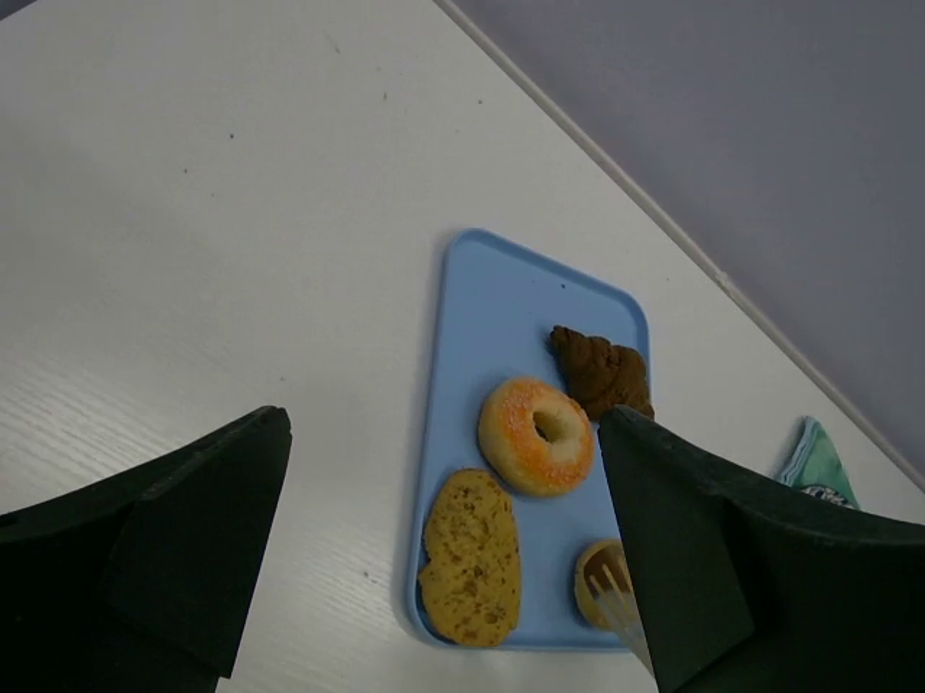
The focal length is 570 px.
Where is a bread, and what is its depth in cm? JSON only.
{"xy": [470, 578], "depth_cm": 34.3}
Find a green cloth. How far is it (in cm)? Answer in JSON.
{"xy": [814, 469], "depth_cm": 61.7}
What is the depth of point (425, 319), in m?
0.413
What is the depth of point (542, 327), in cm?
47.2
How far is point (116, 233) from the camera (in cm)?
31.7
